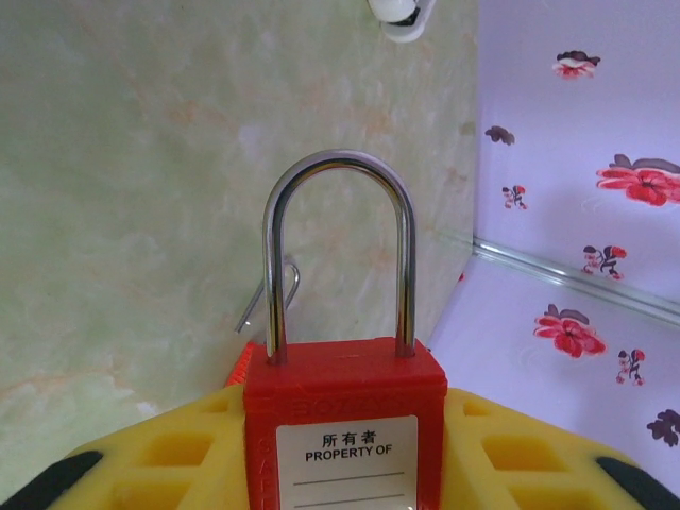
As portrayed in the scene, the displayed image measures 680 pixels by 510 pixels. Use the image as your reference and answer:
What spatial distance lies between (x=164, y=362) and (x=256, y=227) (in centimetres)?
8.8

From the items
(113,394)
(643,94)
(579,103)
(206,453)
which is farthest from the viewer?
(579,103)

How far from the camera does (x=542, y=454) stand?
65mm

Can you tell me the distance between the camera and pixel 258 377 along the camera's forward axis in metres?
0.08

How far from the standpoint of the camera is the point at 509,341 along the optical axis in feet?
2.56

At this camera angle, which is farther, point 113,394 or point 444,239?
point 444,239

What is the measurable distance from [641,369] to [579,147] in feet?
1.39

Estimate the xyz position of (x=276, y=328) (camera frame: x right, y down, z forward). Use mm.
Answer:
(-12, 14, 80)

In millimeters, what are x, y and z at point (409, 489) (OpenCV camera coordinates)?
(13, 45, 80)

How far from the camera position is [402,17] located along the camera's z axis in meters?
0.25

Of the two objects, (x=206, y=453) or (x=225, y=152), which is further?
(x=225, y=152)

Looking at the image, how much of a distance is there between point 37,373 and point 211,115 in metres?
0.13

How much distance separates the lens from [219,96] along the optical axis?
0.616 feet

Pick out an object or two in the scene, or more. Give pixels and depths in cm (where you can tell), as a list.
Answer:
- steel shackle (406, 287): 8.2 cm
- closed shackle (340, 158)

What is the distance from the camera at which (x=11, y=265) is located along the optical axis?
139 millimetres

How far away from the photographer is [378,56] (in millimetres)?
288

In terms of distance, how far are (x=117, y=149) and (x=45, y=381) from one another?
0.10 meters

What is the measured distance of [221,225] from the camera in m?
0.22
